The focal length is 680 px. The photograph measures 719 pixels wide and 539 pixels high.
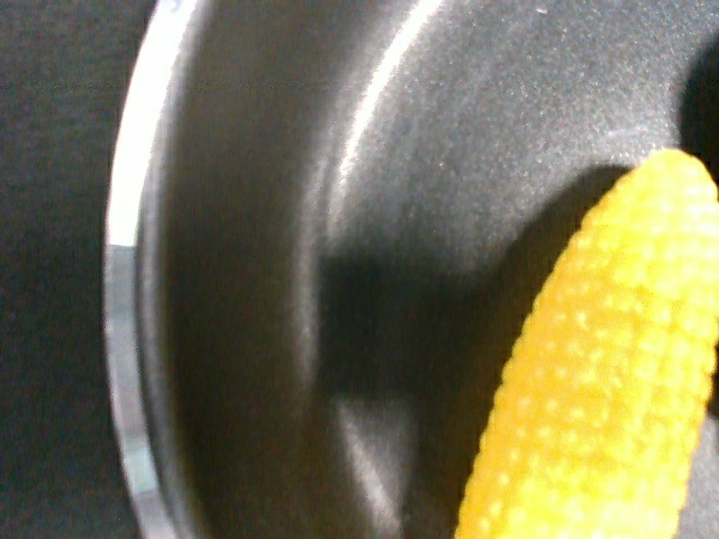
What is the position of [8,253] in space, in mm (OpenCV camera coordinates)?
(-72, -4, 140)

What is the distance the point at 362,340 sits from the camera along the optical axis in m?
0.137

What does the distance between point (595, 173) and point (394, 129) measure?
0.041 metres

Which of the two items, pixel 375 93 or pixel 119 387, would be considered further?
pixel 375 93

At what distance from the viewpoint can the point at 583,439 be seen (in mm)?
110

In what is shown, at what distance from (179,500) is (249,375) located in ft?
0.086

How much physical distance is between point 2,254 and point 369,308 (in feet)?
0.247

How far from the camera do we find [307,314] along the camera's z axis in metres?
0.134

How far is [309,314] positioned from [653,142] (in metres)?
0.076

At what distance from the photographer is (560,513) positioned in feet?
0.353

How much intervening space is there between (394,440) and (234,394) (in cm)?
3.6

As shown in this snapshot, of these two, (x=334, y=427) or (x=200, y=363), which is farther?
(x=334, y=427)

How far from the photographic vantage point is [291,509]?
0.125 meters

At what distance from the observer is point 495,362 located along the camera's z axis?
137mm

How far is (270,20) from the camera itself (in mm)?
115

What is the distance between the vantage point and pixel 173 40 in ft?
0.335

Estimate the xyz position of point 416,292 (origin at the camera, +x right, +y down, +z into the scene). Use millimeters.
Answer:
(11, 4, 137)

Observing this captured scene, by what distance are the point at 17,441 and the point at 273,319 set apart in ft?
0.198

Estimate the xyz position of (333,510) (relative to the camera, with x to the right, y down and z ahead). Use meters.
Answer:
(-0.005, 0.046, 0.132)

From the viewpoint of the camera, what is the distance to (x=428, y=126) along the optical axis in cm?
13.6

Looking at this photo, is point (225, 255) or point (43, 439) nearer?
point (225, 255)
